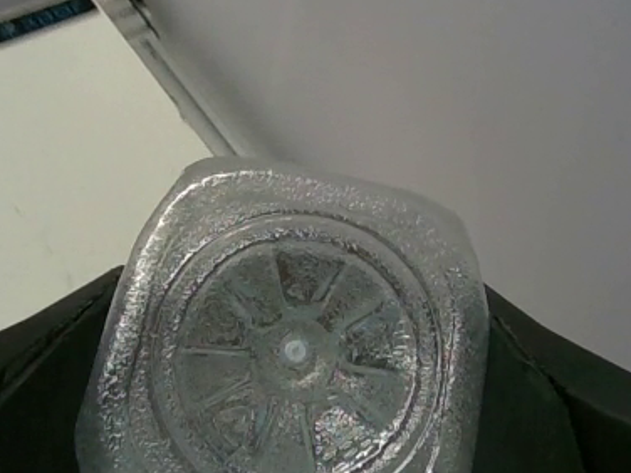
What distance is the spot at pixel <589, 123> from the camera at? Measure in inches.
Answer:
13.3 inches
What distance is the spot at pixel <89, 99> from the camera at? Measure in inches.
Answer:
24.4 inches
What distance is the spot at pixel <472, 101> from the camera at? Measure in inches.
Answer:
15.7 inches
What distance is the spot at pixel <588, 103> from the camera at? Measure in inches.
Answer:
13.1 inches
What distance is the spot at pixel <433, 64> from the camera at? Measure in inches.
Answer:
16.1 inches
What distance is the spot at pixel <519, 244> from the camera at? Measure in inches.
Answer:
16.8 inches
